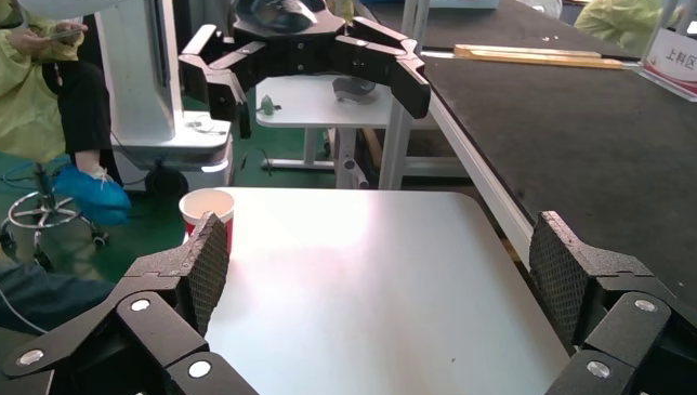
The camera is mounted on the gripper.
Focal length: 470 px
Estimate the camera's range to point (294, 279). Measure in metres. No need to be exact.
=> 0.75
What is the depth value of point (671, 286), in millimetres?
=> 458
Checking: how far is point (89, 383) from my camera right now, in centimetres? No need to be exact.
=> 9
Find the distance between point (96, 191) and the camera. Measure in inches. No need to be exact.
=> 63
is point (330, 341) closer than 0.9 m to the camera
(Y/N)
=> Y.
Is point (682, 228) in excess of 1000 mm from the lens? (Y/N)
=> N.
